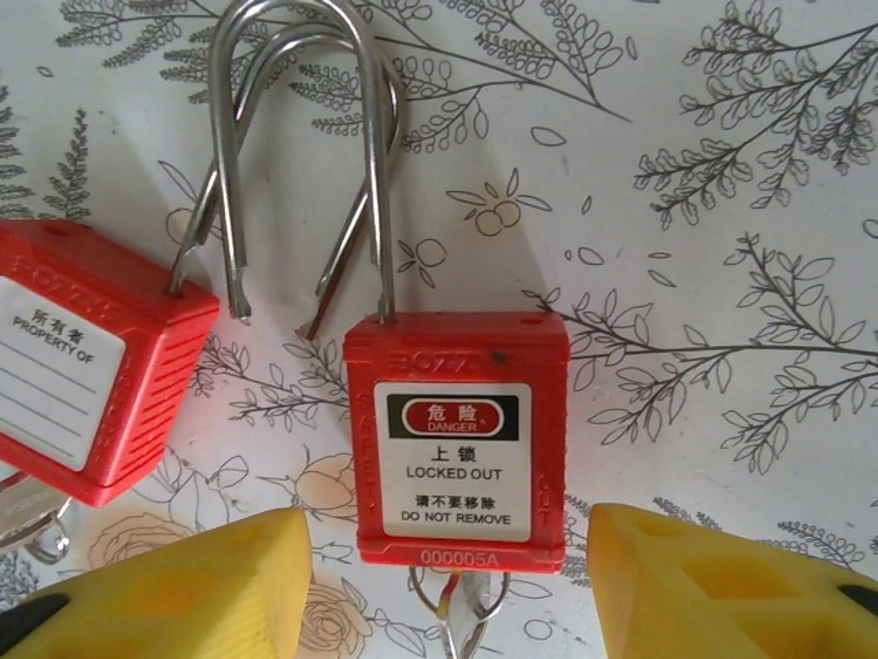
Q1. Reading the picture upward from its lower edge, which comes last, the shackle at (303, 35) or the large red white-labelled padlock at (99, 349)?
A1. the shackle

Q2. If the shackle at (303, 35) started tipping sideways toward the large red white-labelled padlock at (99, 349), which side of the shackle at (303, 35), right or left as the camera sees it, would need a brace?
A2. left

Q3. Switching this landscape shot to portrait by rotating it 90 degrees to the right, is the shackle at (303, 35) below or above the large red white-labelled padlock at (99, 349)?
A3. below

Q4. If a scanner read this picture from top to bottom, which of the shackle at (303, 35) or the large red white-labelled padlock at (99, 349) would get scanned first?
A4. the shackle

